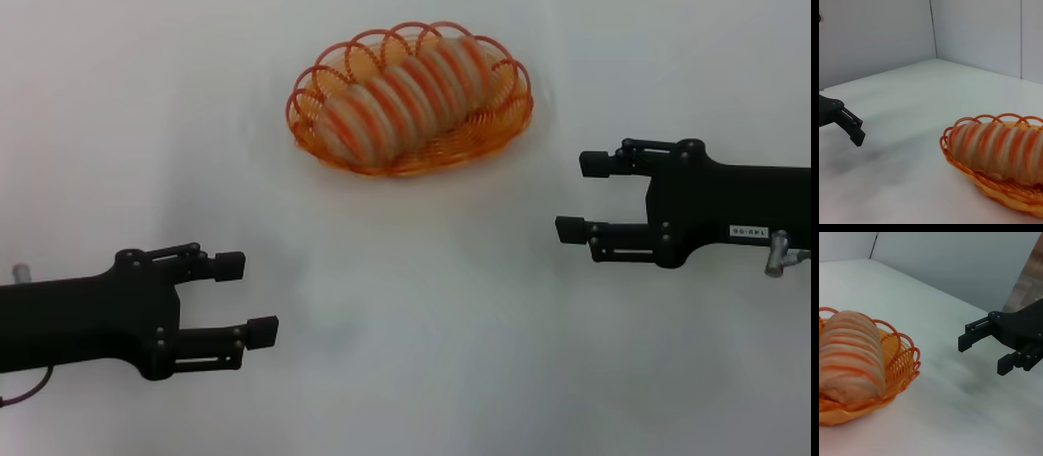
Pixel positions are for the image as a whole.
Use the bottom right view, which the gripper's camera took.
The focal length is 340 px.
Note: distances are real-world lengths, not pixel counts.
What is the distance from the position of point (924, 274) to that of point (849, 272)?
0.718 feet

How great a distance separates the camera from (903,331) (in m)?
0.528

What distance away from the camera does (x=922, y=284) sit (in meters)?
0.835

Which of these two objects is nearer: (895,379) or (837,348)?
(837,348)

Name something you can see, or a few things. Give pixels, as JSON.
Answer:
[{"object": "brownish floor", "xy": [1035, 274]}]

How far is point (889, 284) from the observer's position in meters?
0.726

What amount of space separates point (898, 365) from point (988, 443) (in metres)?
0.121

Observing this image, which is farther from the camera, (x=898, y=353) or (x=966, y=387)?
(x=966, y=387)

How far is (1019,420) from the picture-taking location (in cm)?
41.8

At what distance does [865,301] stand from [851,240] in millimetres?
229

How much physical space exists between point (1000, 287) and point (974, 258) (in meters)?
0.093

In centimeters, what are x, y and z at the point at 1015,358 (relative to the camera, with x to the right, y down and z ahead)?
(8.7, 1.5, 35.8)

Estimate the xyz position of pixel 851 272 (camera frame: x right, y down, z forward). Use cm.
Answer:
(-16.3, -14.7, 70.3)

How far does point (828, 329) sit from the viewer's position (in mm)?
321

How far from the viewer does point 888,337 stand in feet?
1.297

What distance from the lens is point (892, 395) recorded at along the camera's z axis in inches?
11.49

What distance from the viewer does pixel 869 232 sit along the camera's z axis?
2.617ft

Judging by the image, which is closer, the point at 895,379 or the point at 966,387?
the point at 895,379
